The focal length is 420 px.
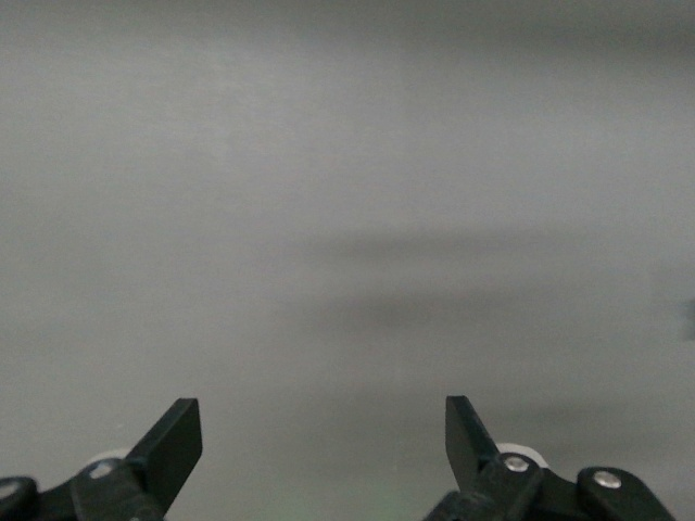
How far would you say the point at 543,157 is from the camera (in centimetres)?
51.5

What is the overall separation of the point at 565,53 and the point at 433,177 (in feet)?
0.675

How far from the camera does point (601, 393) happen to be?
24.07 inches

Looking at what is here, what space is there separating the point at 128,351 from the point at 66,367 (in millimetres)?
82

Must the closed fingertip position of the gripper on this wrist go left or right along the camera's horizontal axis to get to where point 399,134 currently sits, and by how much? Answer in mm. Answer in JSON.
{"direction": "right", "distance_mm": 67}

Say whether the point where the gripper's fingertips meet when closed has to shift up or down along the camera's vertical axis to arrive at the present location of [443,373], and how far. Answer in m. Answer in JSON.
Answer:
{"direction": "down", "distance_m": 0.088}

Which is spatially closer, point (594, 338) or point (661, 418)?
point (594, 338)

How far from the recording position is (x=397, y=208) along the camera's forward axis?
0.517 meters

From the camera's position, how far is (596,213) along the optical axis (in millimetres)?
539

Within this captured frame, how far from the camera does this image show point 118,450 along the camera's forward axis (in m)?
0.572

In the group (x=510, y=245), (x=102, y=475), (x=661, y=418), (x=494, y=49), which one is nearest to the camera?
(x=102, y=475)

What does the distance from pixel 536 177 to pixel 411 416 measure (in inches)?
14.28

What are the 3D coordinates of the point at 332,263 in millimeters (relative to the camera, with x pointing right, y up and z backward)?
(-23, 2, -528)

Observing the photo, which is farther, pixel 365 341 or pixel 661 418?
pixel 661 418

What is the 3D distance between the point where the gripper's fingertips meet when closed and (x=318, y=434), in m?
0.463

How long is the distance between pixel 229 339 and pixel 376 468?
28.8 cm

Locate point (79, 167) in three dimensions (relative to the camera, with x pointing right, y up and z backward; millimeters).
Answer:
(-309, 111, -476)

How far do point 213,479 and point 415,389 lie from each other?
316 mm

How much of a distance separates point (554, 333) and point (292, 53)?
491mm

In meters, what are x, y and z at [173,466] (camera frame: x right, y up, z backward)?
(-0.055, -0.062, -0.129)

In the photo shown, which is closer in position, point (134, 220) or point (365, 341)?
point (134, 220)

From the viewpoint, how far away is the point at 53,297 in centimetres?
51.2

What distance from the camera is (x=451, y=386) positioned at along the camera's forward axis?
58.8 centimetres

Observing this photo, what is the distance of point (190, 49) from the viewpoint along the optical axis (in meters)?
0.453

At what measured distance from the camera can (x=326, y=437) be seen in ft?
1.946

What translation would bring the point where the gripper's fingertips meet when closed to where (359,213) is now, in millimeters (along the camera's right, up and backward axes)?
(21, 126, -350)

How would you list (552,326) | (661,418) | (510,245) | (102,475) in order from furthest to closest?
(661,418) > (552,326) > (510,245) > (102,475)
